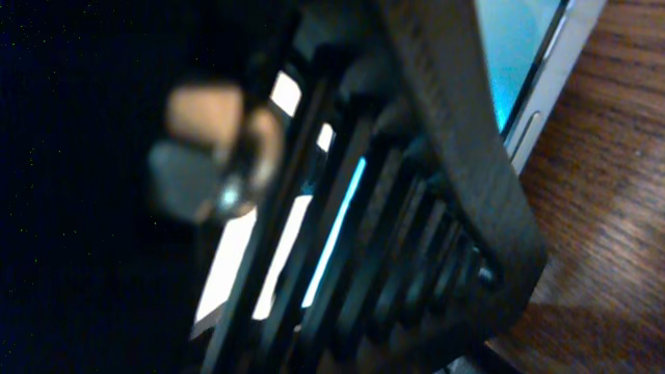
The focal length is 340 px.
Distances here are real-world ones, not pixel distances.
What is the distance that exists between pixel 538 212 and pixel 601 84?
0.03 metres

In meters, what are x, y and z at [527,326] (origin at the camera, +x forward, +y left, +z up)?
(0.075, -0.045, -0.032)

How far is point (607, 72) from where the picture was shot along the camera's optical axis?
0.200 feet

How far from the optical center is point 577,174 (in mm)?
66

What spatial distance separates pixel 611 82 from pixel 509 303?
0.146ft

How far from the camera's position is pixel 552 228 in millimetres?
70

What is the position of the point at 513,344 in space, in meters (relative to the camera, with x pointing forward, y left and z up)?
(0.078, -0.043, -0.037)

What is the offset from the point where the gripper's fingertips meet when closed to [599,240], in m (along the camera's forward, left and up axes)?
(-0.032, -0.051, 0.024)

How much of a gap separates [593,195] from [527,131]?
0.02 metres

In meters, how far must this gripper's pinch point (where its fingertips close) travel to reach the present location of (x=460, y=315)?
0.05

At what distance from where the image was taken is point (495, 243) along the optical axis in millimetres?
50

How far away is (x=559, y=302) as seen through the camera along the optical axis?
0.228ft

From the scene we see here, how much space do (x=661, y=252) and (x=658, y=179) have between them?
1.2cm

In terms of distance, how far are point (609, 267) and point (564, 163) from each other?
21 mm

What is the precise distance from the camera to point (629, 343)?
0.198 feet

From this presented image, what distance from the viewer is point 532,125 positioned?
0.230 ft

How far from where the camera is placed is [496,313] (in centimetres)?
6.1

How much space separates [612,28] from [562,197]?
0.03 m

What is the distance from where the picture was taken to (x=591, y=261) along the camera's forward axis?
0.06m

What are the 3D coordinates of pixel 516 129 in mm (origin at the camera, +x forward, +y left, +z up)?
(70, -39, 12)
